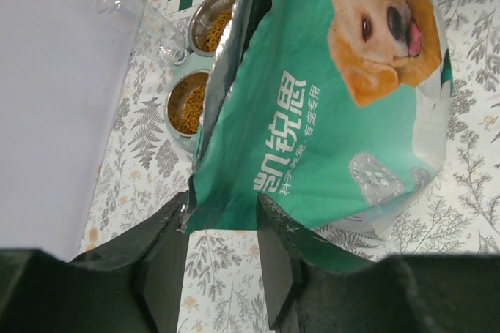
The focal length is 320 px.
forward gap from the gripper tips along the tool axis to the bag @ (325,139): 0.043 m
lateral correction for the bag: right
